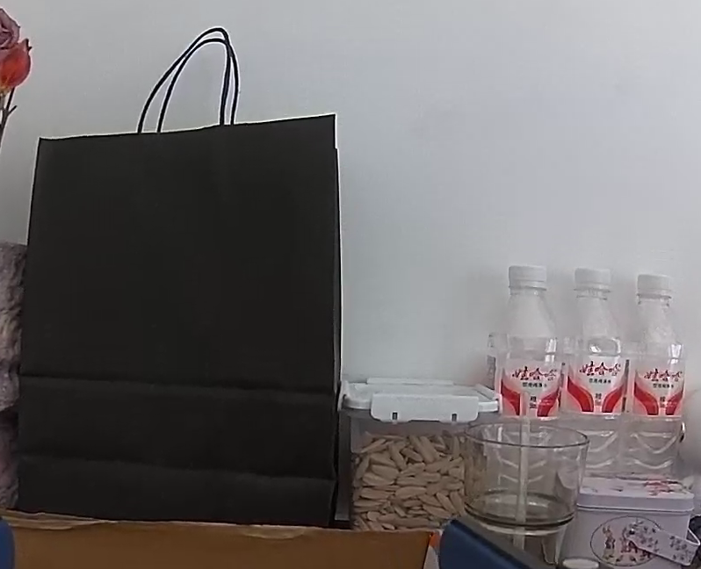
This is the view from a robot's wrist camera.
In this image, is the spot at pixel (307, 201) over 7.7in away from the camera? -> yep
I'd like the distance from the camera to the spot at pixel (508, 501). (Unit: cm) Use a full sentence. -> From the viewpoint of this photo, the spot at pixel (508, 501) is 42.8cm away.
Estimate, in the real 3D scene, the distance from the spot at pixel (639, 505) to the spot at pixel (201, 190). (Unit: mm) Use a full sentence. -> The spot at pixel (639, 505) and the spot at pixel (201, 190) sit about 398mm from each other.
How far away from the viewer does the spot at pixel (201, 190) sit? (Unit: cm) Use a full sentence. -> The estimated depth of the spot at pixel (201, 190) from the camera is 47.7cm.
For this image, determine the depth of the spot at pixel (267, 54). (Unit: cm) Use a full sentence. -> From the lens, the spot at pixel (267, 54) is about 58.4cm away.
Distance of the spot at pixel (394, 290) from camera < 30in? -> yep
